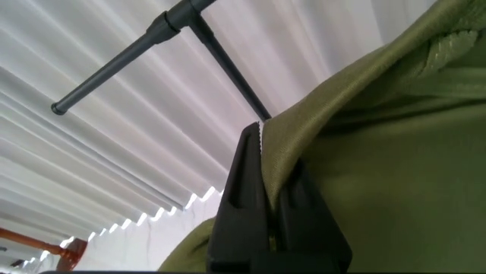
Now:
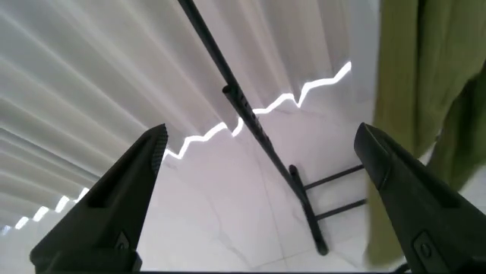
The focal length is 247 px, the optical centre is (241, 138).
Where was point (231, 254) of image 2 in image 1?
out of view
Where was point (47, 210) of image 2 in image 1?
[130, 222]
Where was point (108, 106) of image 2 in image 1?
[184, 142]
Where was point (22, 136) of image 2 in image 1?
[119, 164]
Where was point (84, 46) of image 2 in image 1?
[169, 95]
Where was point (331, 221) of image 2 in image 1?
out of view
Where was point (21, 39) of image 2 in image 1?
[126, 94]
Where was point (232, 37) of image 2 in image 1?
[296, 83]
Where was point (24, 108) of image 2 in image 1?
[123, 143]
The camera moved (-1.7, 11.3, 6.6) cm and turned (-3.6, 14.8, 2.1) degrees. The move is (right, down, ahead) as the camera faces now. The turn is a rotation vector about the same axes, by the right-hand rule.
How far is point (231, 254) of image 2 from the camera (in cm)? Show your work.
Same point in image 1: out of view, so can't triangulate
Depth by eye ≈ 107.6 cm
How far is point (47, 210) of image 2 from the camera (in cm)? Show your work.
Same point in image 1: (130, 222)
Lens distortion: small
Corrected for the turn = (130, 222) rotated by (3.6, -14.8, -2.1) degrees = (48, 223)
Disparity in y = 223 - 210 = 13 px
Pixels from centre = 223 - 138 = 85 px
Depth = (focal length × move down - pixels from centre × move ahead) / disparity = (247 × 11.3 - 85 × 6.6) / 13 = (2791.1 - 561) / 13 = 2230.1 / 13 = 171.5 cm
